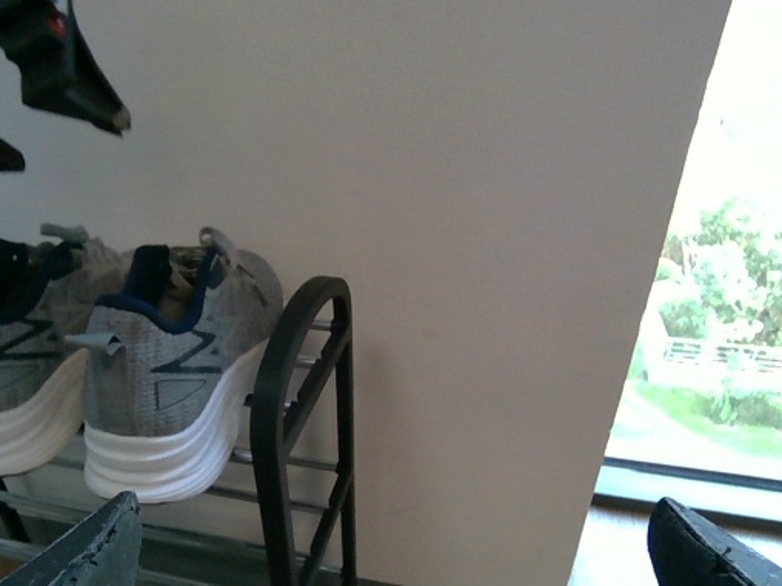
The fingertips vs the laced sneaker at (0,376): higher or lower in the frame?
Lower.
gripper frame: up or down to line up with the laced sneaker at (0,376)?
Down.
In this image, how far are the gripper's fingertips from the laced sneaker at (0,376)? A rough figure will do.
12 inches.
